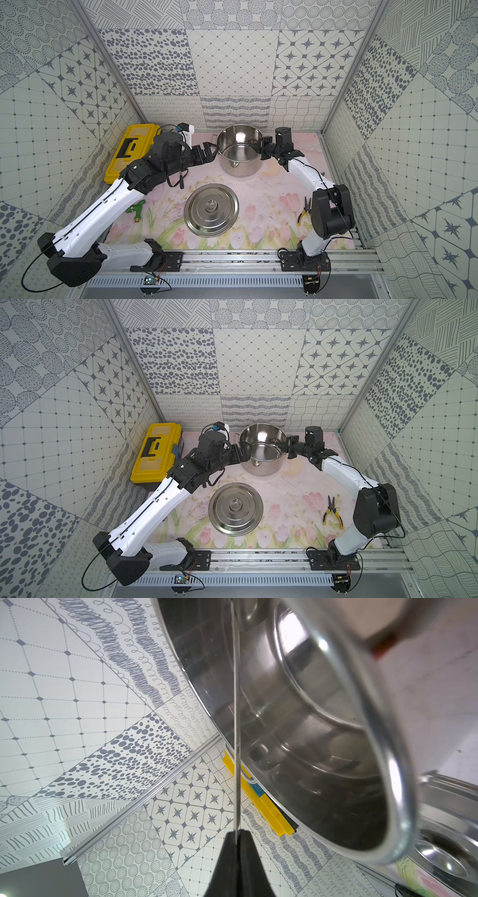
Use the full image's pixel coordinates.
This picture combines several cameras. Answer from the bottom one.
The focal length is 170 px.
What's the range from the camera to pixel (132,838)? (Unit: m) Roughly is fine.
Roughly 0.75m from the viewpoint.
Check whether pixel (49,687) lies at a greater depth than pixel (263,852). Reply YES or NO.
NO
pixel (227,857) further from lens than pixel (77,774)
Reply YES or NO.
NO
